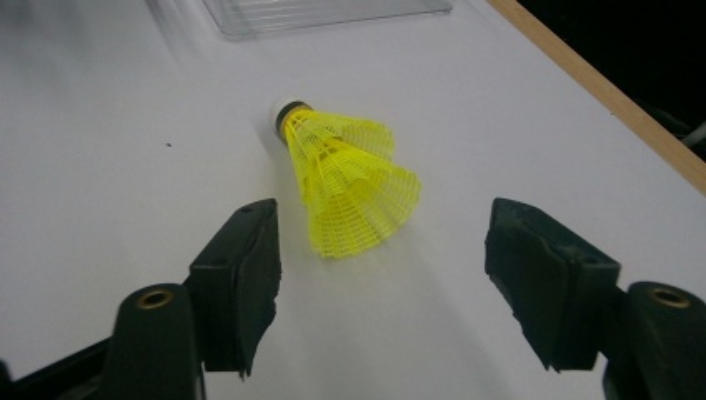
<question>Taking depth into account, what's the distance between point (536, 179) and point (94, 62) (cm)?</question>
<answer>32.6 cm.</answer>
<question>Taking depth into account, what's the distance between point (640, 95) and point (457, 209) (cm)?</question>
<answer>172.6 cm.</answer>
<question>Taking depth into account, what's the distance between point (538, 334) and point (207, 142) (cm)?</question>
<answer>20.8 cm.</answer>
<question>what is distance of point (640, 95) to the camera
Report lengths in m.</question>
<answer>1.480 m.</answer>
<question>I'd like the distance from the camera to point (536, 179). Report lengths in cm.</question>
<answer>28.0 cm.</answer>
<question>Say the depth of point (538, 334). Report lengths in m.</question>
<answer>0.077 m.</answer>
